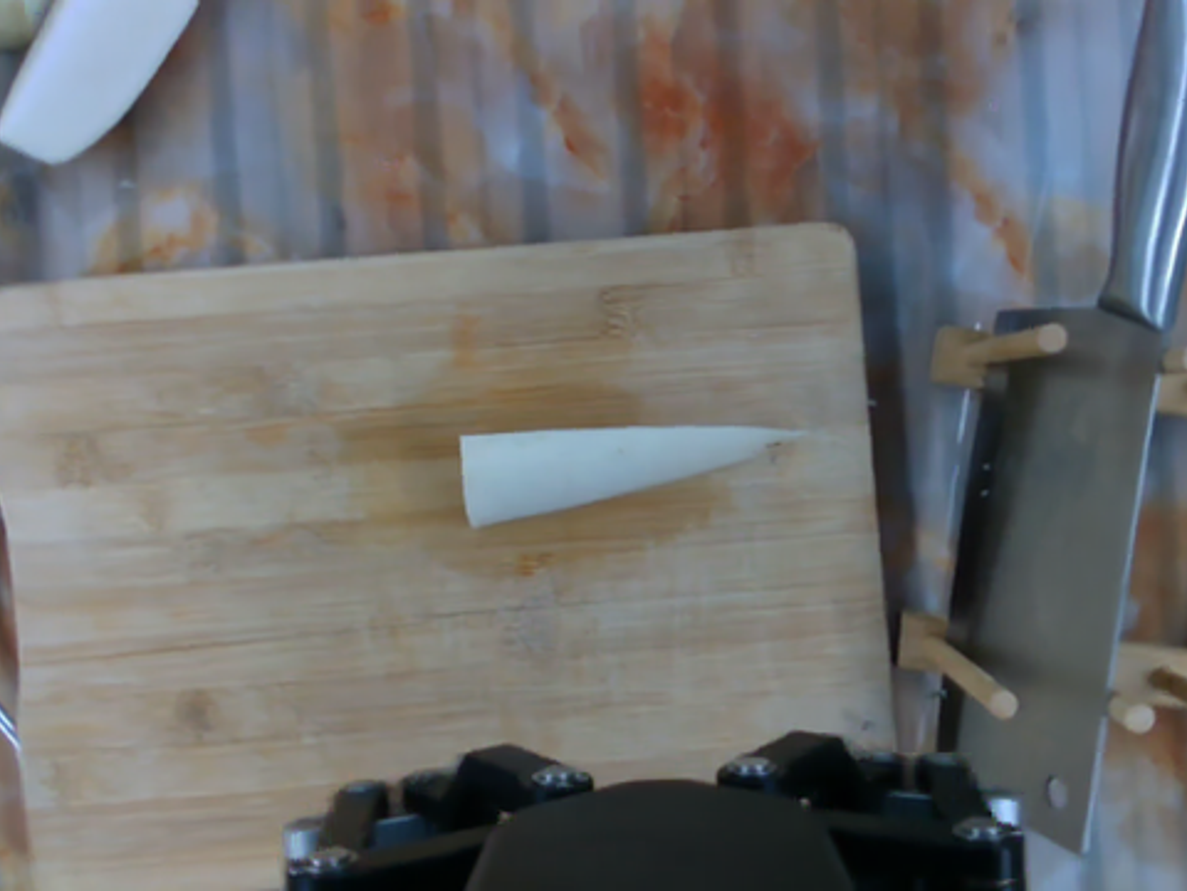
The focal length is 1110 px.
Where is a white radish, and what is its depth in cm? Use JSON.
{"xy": [542, 471], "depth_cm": 40.5}
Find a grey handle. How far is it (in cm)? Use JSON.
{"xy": [1175, 110], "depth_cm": 35.4}
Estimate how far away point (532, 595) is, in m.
0.429
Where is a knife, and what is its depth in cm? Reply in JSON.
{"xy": [1054, 491], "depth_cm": 39.2}
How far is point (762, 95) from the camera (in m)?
0.444
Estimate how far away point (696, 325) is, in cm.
42.8
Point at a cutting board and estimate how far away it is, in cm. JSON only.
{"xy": [290, 639], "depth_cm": 42.9}
